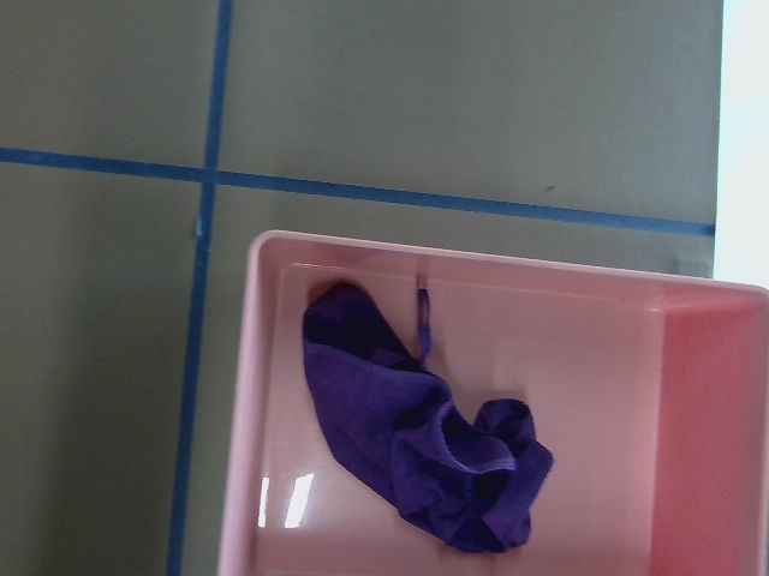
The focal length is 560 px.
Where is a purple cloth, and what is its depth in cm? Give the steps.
Location: (421, 432)
Edge pixels: (303, 329), (530, 515)
Size in the image = √((530 − 303)² + (515 − 329)²) = 293 px
True size ≈ 20.4 cm
Depth = focal length × true size ÷ size in the image = 560 × 20.4 ÷ 293 = 39.0 cm
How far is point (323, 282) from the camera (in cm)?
41.5
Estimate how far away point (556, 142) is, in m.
0.441
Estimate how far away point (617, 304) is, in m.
0.433
